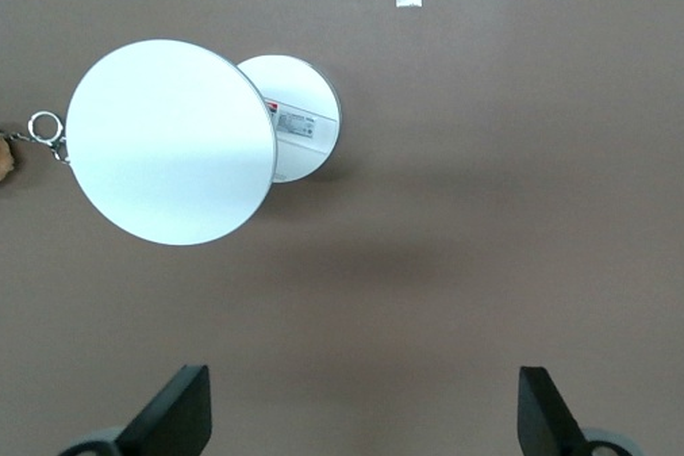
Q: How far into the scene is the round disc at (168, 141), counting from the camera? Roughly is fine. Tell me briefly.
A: It's roughly 29 cm from the lens.
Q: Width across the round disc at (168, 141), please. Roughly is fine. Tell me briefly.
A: 11 cm or so.
